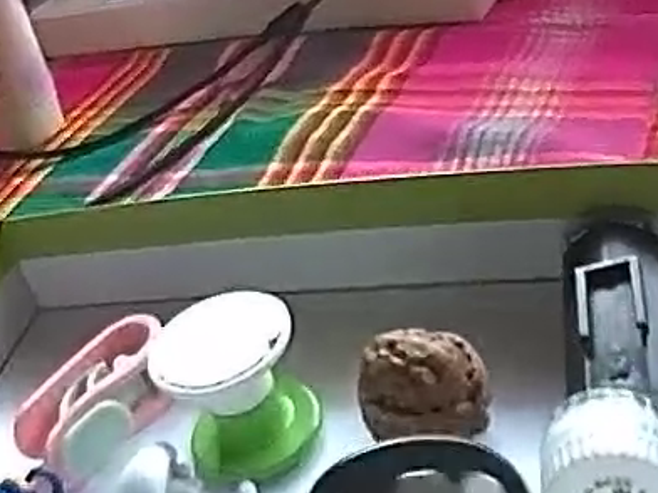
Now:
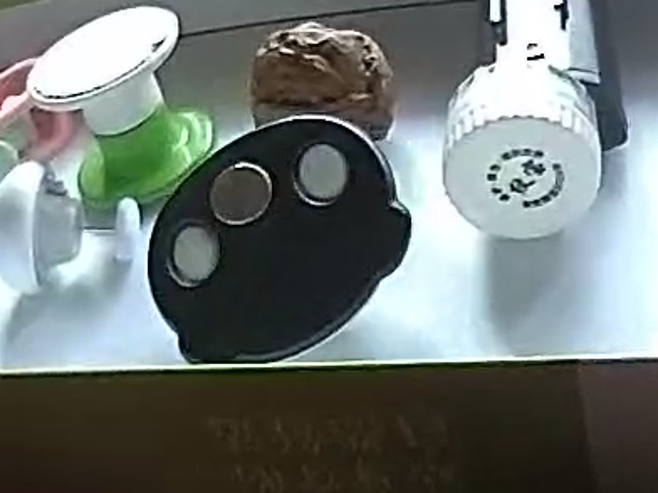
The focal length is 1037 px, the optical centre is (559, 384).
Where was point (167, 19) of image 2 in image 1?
[279, 310]
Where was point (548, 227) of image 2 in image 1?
out of view
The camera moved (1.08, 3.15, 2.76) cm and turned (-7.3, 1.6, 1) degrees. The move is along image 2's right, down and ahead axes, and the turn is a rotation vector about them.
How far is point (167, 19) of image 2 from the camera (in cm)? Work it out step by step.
In image 1: (279, 310)
Lens distortion: too large to triangulate
Depth by eye ≈ 19.2 cm
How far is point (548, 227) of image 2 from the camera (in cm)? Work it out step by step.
In image 1: out of view, so can't triangulate
Depth by eye ≈ 17.8 cm
